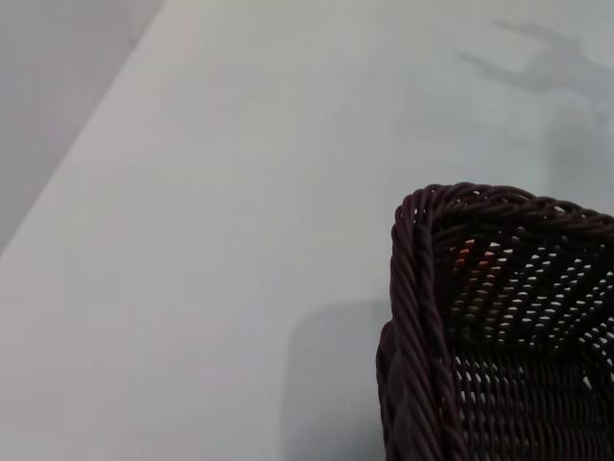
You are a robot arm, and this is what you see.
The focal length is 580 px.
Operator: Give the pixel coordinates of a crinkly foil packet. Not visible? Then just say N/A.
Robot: N/A
Operator: Find the table and give the pixel. Not visible? Then just say N/A.
Robot: [191, 241]
